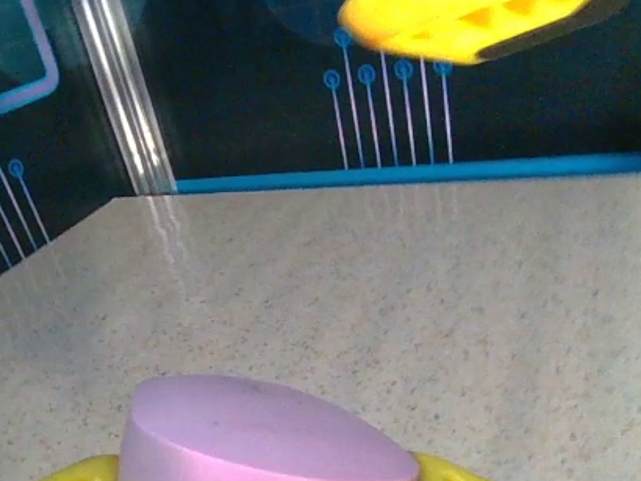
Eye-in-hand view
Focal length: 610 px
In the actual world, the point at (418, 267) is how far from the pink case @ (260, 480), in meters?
Roughly 0.376 meters in a straight line.

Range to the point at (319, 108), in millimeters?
I'd estimate 646 millimeters.

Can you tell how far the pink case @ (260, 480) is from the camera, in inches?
It's roughly 2.5 inches from the lens.

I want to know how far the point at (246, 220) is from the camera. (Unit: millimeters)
Estimated at 571 millimeters.

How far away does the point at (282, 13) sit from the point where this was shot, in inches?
The depth is 24.1 inches.

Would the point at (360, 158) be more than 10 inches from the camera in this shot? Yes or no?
yes

